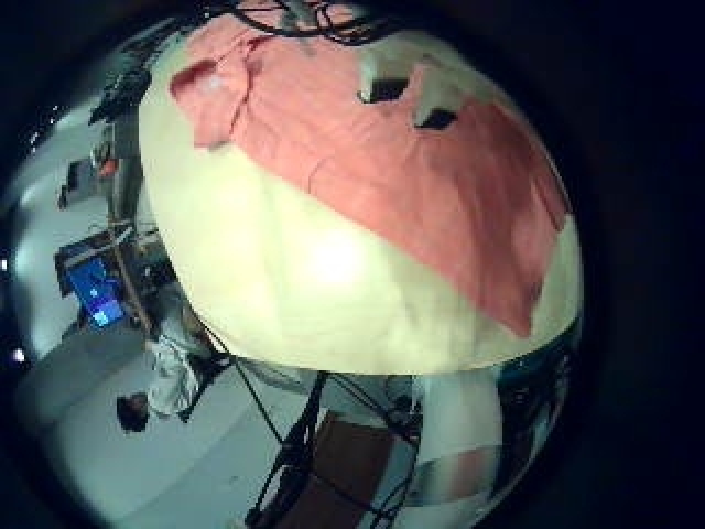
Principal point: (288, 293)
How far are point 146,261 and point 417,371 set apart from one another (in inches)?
47.29

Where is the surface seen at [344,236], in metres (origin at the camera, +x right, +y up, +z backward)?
(0.040, 0.040, -0.110)

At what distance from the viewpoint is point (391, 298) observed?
0.11 meters

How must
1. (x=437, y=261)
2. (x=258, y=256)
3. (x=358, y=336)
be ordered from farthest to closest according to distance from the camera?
(x=258, y=256)
(x=358, y=336)
(x=437, y=261)

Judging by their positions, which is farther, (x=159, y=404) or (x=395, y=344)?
(x=159, y=404)

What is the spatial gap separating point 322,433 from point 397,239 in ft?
5.17

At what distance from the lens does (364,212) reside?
3.58 inches

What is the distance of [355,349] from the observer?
0.15m

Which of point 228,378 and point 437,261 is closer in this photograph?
point 437,261

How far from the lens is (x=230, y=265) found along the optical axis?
0.19 meters

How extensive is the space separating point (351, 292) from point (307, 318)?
5.5 cm

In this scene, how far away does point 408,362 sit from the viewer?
4.77 inches

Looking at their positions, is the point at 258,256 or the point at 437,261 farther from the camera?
the point at 258,256

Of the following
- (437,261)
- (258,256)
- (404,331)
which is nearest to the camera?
(437,261)

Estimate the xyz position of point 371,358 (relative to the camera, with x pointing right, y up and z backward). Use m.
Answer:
(0.079, -0.062, -0.141)

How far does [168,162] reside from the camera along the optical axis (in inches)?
6.83

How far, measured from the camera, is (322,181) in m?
0.09

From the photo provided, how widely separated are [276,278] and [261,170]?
9.9 cm

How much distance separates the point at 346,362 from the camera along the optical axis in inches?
6.28

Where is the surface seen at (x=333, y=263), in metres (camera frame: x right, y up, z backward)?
(0.035, 0.023, -0.123)

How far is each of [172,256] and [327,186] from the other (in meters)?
0.31

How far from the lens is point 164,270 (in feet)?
4.49

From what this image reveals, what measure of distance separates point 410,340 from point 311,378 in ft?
1.44
